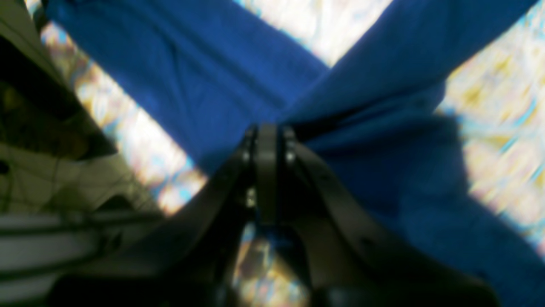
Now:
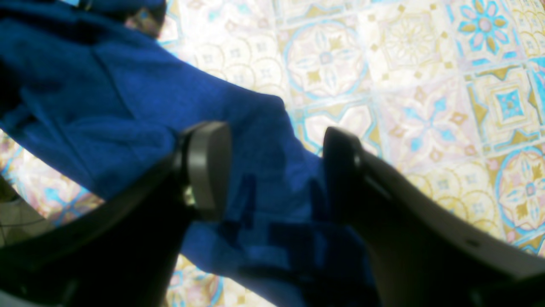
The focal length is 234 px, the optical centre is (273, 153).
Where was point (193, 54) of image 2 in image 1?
[331, 47]
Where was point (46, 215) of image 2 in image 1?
[145, 181]
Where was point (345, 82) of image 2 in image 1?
[516, 106]
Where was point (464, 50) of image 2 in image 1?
out of view
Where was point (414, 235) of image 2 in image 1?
on the gripper
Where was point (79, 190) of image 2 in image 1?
[184, 163]
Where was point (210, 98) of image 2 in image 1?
[357, 92]
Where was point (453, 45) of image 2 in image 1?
out of view
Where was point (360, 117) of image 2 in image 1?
[531, 153]
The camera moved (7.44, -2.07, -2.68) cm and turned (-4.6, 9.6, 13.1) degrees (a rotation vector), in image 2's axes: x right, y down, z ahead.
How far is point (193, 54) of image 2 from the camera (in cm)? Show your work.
Same point in image 1: (331, 47)
Lens distortion: small
Corrected for the turn = (331, 47) rotated by (4.6, -9.6, -13.1) degrees = (265, 20)
Parallax in x = 265 − 193 = 72 px
Pixels from centre = 265 − 273 = -8 px
Depth = (focal length × move right − pixels from centre × move ahead) ÷ parallax = (234 × 7.44 − (-8) × (-2.68)) ÷ 72 = (1740.96 − 21.44) ÷ 72 = 1719.52 ÷ 72 = 23.9 cm
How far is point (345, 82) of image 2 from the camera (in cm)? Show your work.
Same point in image 1: (516, 106)
Lens distortion: small
Corrected for the turn = (516, 106) rotated by (4.6, -9.6, -13.1) degrees = (435, 50)
Parallax in x = 435 − 345 = 90 px
Pixels from centre = 435 − 273 = 162 px
Depth = (focal length × move right − pixels from centre × move ahead) ÷ parallax = (234 × 7.44 − 162 × (-2.68)) ÷ 90 = (1740.96 − (-434.16)) ÷ 90 = 2175.12 ÷ 90 = 24.2 cm
